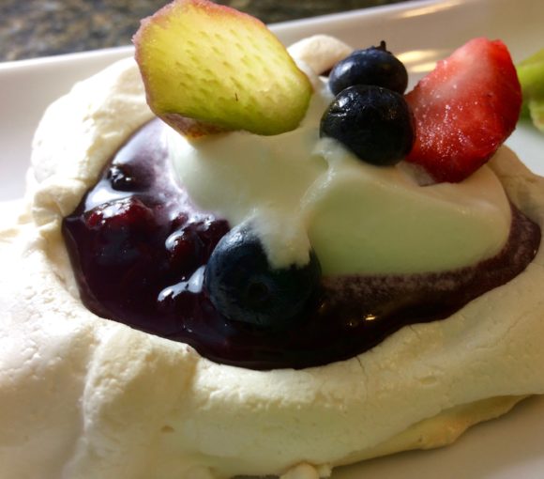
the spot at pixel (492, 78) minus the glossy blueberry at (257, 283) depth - 0.9 in
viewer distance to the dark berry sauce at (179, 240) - 5.9 in
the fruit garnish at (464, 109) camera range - 6.3 in
